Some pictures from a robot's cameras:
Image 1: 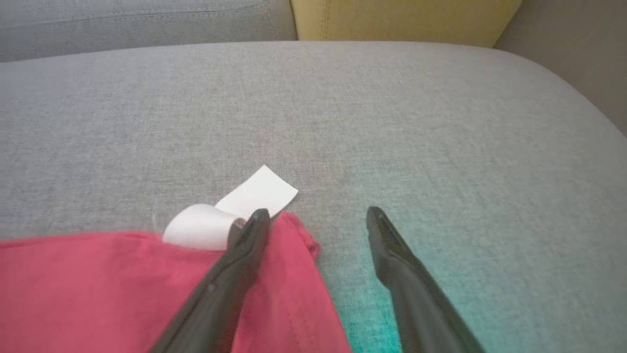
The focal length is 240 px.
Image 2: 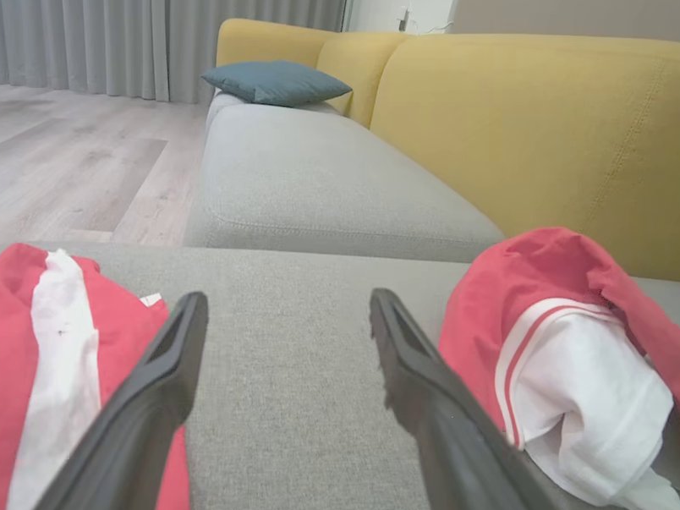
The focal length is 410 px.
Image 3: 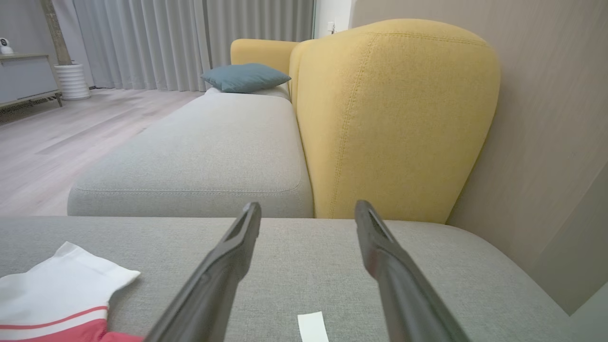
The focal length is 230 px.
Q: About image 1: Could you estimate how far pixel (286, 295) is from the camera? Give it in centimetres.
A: 9.2
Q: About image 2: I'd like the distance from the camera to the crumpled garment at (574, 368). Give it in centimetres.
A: 24.1
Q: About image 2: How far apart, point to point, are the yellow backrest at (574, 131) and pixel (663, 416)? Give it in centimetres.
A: 59.7
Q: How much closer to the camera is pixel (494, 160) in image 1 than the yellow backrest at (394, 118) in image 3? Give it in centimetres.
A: 24.5
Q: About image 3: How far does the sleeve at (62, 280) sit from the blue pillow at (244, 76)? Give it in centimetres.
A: 146.5
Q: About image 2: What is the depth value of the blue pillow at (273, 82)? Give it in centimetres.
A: 160.2
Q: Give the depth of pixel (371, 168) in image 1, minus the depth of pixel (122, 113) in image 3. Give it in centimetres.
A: -203.0
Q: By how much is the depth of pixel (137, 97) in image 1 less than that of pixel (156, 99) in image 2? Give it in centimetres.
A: 314.8
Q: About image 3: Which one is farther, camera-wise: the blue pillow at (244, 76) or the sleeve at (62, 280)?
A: blue pillow
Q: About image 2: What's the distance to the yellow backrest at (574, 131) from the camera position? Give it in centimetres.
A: 71.3
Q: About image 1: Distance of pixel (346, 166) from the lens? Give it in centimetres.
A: 13.7
